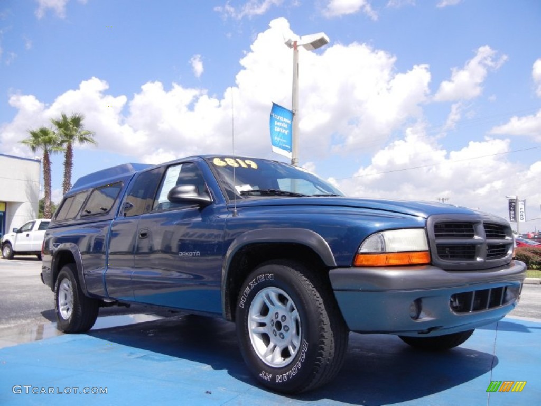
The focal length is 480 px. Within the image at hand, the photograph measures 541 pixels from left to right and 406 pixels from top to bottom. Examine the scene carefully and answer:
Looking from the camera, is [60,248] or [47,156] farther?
[47,156]

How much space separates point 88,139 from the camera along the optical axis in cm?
2981

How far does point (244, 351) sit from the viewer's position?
135 inches

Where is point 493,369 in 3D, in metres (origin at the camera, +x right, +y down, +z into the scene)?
(1.79, 1.34, 3.85)

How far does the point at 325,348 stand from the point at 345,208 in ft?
2.97

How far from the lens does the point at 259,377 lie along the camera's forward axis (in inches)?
130

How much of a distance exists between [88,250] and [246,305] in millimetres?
2580

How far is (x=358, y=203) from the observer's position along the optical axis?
321 centimetres

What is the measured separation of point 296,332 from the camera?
3172mm

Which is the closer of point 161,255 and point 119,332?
point 161,255

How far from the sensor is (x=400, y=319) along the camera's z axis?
2.82 meters

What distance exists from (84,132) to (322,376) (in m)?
29.9

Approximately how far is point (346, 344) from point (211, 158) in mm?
2106

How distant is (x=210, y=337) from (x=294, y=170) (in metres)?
2.06

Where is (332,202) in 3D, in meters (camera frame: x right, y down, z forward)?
(0.43, -0.01, 3.29)

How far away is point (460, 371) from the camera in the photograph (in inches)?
149

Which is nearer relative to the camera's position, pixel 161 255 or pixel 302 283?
pixel 302 283

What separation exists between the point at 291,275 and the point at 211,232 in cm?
92

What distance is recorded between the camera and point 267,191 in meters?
4.14

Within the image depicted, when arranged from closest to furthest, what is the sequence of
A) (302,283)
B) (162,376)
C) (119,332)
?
1. (302,283)
2. (162,376)
3. (119,332)

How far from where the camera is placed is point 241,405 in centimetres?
303

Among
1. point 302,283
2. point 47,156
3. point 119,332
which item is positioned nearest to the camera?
point 302,283

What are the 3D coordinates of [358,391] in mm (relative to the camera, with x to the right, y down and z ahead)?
(612, 1303, 3309)
